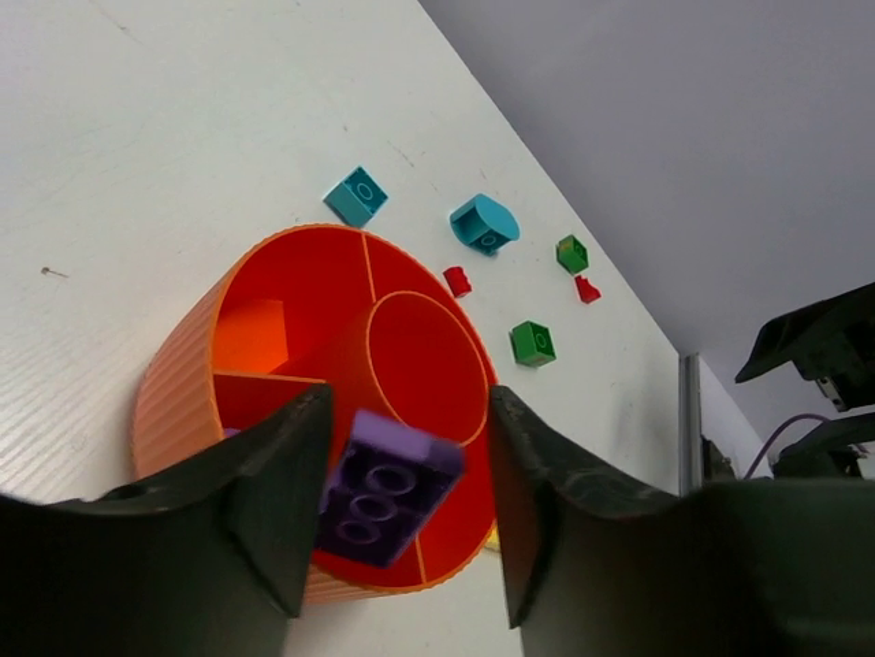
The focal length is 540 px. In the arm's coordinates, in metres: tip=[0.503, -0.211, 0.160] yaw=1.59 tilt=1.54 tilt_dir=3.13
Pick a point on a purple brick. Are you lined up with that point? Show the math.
Purple brick: pixel (390, 489)
Spot straight below the gripper: (198, 514)
Gap right in the image ≈ 0.001 m
Gap up in the image ≈ -0.025 m (as if seen from straight overhead; perspective puts the point's pixel above the landing spot)
Image right, in the arm's axes = (cos(yaw), sin(yaw)) = (cos(1.59), sin(1.59)) = (-0.019, 1.000)
Image up, in the arm's axes = (-sin(yaw), cos(yaw)) = (-1.000, -0.019)
Move = gap right × image right + gap up × image up = 0.001 × (-0.019, 1.000) + (-0.025) × (-1.000, -0.019) = (0.025, 0.001) m
Target = tip + move = (0.503, -0.211) + (0.025, 0.001) = (0.528, -0.210) m
Length of the move = √(0.025² + 0.001²) = 0.025 m
Lined up (within 0.02 m)? 0.025 ≥ 0.02, so no
